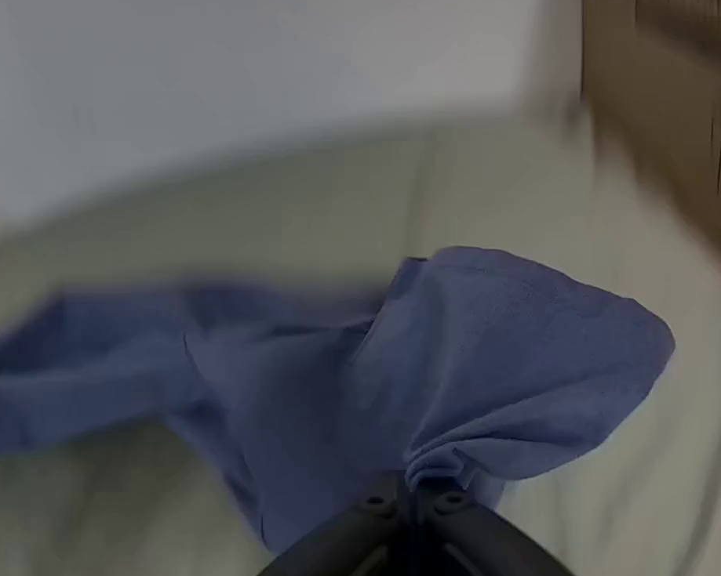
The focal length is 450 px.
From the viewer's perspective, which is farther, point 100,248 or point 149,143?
point 149,143

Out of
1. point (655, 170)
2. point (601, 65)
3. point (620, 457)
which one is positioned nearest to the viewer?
point (620, 457)

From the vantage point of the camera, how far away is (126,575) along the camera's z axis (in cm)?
25.8

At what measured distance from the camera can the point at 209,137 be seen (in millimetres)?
762

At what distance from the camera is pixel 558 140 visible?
557 millimetres

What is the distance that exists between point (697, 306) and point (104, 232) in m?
0.807

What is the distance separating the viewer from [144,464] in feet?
1.073

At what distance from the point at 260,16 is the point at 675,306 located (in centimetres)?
68.8

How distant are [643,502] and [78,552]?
1.378 ft

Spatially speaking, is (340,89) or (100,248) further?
(340,89)

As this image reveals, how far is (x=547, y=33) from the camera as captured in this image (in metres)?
0.622

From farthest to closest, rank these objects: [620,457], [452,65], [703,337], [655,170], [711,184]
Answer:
[452,65]
[655,170]
[711,184]
[703,337]
[620,457]

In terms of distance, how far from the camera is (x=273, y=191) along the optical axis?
0.607m

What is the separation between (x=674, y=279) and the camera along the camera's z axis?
339 mm

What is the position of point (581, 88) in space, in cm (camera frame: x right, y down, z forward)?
(37.8, -35.2, 66.2)

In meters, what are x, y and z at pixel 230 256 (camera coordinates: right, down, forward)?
(-0.154, -0.037, 0.512)

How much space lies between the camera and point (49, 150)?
75.0cm

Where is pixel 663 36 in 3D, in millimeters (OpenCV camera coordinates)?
(344, -299, 382)

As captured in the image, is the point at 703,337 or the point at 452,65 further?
the point at 452,65

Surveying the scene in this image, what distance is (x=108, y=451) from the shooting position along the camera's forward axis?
344 mm

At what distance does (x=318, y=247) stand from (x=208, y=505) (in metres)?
0.289

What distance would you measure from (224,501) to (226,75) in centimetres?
65.4

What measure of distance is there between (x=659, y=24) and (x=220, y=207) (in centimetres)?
62.4
